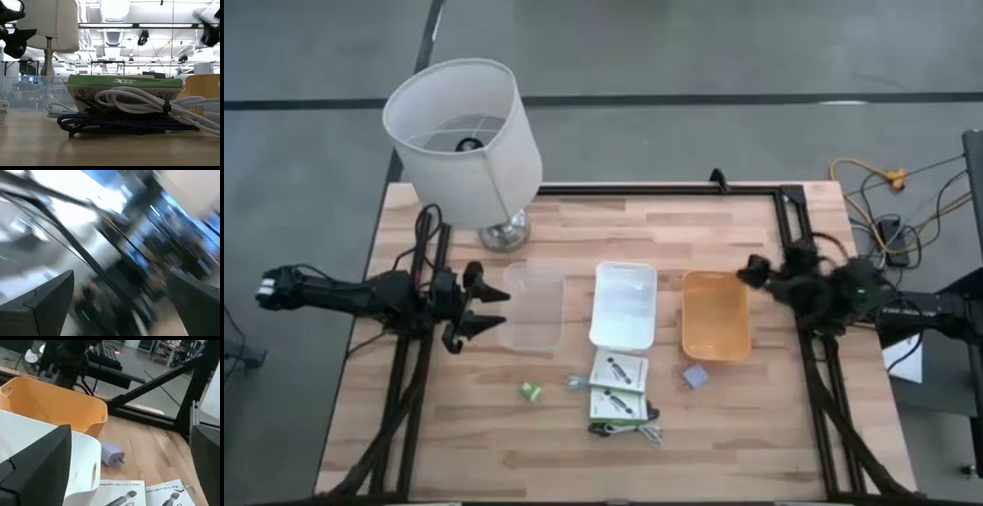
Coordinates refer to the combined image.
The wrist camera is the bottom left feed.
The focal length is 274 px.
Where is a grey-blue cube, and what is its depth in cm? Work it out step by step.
Pixel: (112, 456)
Edges: (112, 443), (112, 465)
Span in the image = 465 - 443 = 22 px
Physical span: about 4.3 cm
Depth = focal length * physical span / span in the image = 274 * 4.3 / 22 = 53.6 cm
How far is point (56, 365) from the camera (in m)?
0.728
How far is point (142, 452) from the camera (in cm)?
60.2
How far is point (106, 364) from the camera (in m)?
0.997
